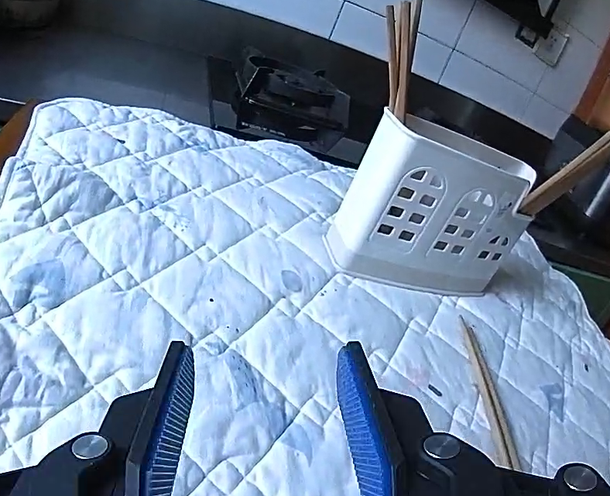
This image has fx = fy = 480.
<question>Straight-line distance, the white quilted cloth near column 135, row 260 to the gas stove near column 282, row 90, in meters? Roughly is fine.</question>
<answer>~0.57 m</answer>
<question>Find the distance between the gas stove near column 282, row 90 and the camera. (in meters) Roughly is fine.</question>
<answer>~0.82 m</answer>
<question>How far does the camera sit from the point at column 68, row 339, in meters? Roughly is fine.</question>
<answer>~0.26 m</answer>
